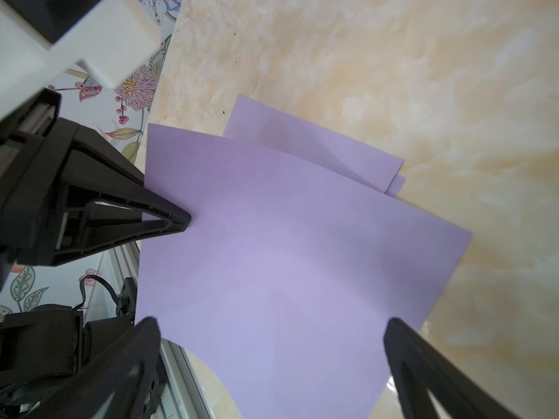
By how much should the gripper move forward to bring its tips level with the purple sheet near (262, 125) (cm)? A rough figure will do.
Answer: 18cm
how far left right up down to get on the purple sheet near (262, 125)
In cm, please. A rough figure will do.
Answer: Left: 1cm; up: 5cm
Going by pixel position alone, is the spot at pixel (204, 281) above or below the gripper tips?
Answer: Above
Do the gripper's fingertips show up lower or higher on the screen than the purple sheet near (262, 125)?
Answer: Lower
